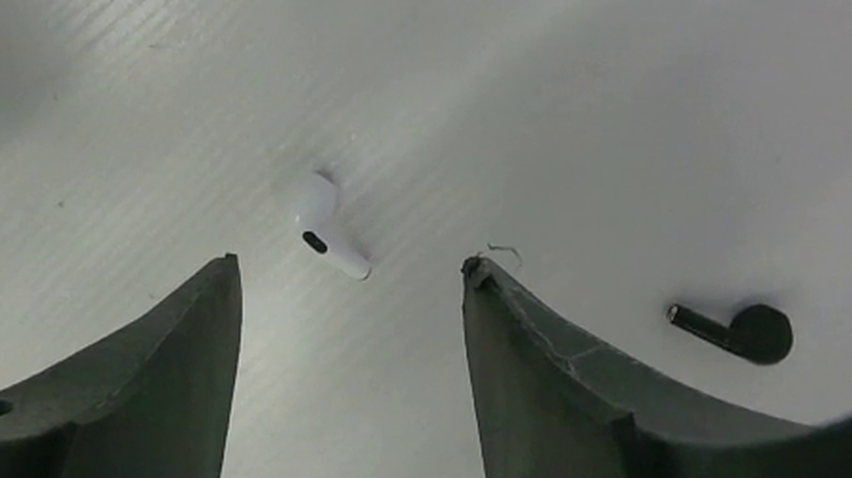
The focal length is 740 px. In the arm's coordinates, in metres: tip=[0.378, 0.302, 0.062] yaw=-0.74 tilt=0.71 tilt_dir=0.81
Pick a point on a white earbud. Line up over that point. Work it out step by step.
White earbud: at (316, 196)
Where the gripper would land: (349, 218)
Gap right in the picture ≈ -0.008 m
Gap up in the picture ≈ 0.006 m
Picture right, in the arm's axes = (cos(yaw), sin(yaw)) = (cos(-0.74), sin(-0.74)) = (0.738, -0.674)
Picture up, in the arm's axes = (-sin(yaw), cos(yaw)) = (0.674, 0.738)
Move = gap right * picture right + gap up * picture up = -0.008 * (0.738, -0.674) + 0.006 * (0.674, 0.738) = (-0.002, 0.010) m
Target = tip + move = (0.378, 0.302) + (-0.002, 0.010) = (0.376, 0.312) m
Distance to move = sqrt((-0.002)^2 + 0.010^2) = 0.010 m
Lined up before the move (within 0.02 m)? 0.010 < 0.02, so yes
